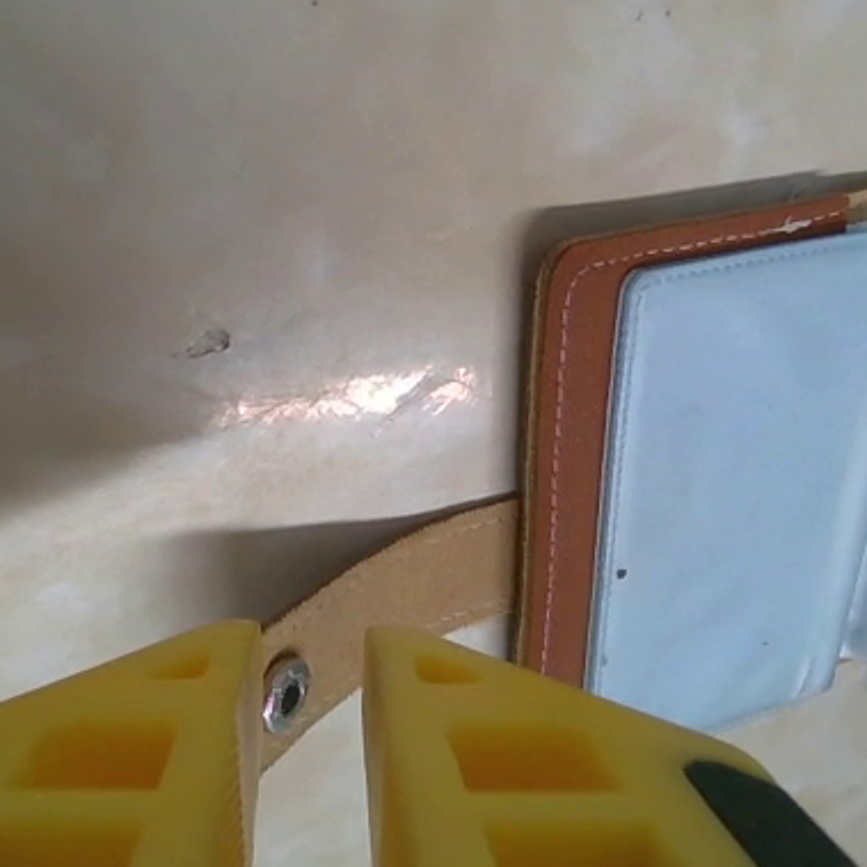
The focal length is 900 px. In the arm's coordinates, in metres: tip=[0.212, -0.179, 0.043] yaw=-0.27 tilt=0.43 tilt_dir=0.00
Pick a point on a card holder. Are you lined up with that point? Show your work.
Card holder: pixel (829, 474)
Spot straight below the gripper: (216, 518)
Error right in the image ≈ 0.104 m
Error up in the image ≈ -0.009 m (measured parallel to the ground, though from here the point appears above the landing spot)
Image right, in the arm's axes = (cos(yaw), sin(yaw)) = (cos(-0.27), sin(-0.27)) = (0.964, -0.267)
Image up, in the arm's axes = (-sin(yaw), cos(yaw)) = (0.267, 0.964)
Move = error right × image right + error up × image up = 0.104 × (0.964, -0.267) + (-0.009) × (0.267, 0.964) = (0.098, -0.036) m
New position = tip + move = (0.212, -0.179) + (0.098, -0.036) = (0.310, -0.215) m
Length of the move = √(0.098² + (-0.036)²) = 0.104 m
Lined up (within 0.02 m)? 0.104 ≥ 0.02, so no
